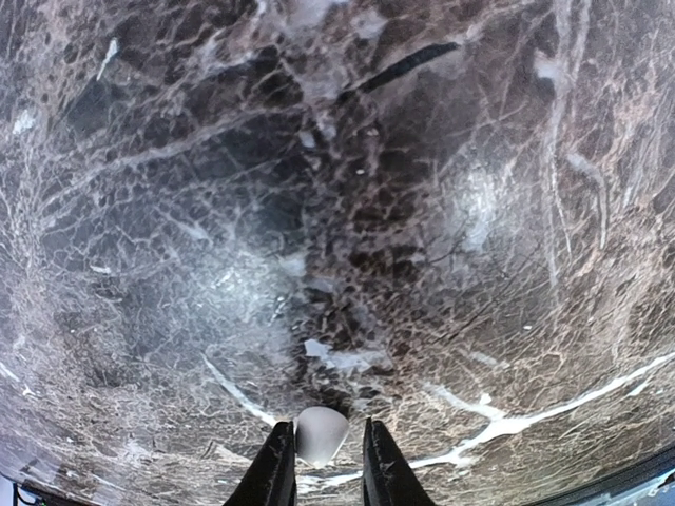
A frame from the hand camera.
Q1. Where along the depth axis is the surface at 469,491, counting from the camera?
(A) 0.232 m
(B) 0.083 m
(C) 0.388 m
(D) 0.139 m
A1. D

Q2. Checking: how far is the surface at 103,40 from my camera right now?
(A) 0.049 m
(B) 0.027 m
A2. A

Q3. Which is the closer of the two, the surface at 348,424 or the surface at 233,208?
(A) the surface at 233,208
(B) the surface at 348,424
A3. A

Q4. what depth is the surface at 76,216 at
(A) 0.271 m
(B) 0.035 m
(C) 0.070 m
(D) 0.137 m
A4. C

